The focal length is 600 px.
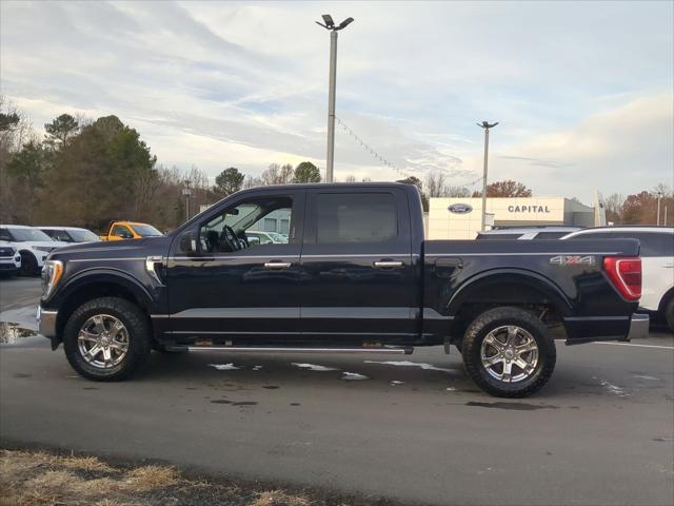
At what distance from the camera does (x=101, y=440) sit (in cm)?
479

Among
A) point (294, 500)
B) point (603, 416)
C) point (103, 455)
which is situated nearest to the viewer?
point (294, 500)

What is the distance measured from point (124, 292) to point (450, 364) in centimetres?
412

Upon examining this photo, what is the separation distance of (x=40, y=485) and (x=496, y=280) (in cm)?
433

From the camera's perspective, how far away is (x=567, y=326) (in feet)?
20.1

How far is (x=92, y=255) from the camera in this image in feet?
21.3

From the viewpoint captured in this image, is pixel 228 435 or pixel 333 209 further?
pixel 333 209

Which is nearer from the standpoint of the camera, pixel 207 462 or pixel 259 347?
pixel 207 462

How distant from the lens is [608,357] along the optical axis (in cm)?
843

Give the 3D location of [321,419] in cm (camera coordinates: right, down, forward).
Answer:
(-14, 150, 544)

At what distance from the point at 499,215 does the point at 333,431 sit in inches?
2148

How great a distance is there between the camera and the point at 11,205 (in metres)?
54.8

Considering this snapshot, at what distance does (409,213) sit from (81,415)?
3.71 metres

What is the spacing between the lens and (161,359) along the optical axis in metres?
7.84

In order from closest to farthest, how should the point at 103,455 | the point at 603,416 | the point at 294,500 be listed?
the point at 294,500 < the point at 103,455 < the point at 603,416

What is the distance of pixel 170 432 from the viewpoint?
16.4 ft

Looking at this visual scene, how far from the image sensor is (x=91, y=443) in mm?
4711

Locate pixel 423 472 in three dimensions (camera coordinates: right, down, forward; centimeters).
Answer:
(61, 154, 422)

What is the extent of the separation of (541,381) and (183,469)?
3.66m

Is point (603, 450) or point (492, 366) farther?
point (492, 366)

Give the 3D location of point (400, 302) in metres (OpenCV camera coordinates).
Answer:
(0.65, 0.50, 6.16)

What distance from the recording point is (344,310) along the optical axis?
623 cm

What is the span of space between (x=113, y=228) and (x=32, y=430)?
2388 cm
